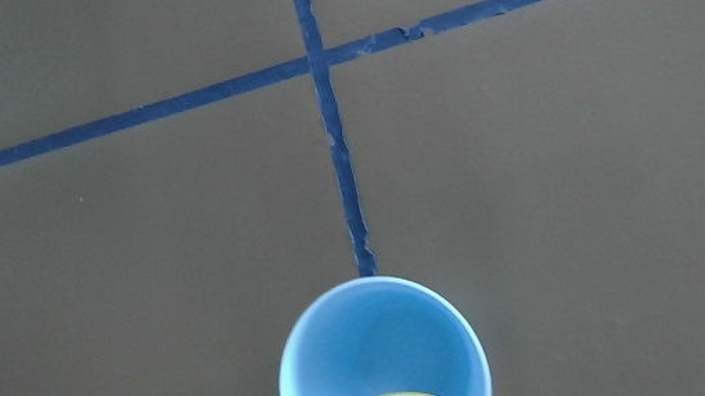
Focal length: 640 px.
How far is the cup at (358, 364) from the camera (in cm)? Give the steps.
Actual size ≈ 8.7 cm
Opposite edges: (280, 378), (480, 343)
Size in pixels = √((480 - 280)² + (378 - 343)²) = 203 px
Distance = focal length × actual size / size in pixels = 640 × 8.7 / 203 = 27.4 cm
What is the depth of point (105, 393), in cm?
34.2
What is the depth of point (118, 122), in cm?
36.6
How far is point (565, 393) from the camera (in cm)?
29.6
